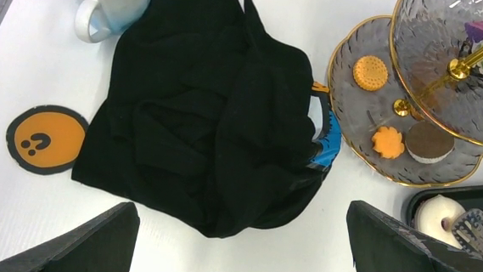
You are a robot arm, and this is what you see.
In the wrist camera image, does the black cloth at (199, 149) need to be moved right or left to be at the round cookie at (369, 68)? Format: JSON
=> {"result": "right"}
Is it true that advancing the gripper 91 millimetres would make its fingertips overshoot the black cloth at (199, 149)? Format: JSON
=> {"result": false}
Does moving the gripper forward 170 millimetres result in the fingertips passing the round cookie? Format: JSON
=> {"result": false}
For moving the round cookie to the black cloth at (199, 149), state the direction in the image: up or down. Format: JSON
=> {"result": "down"}
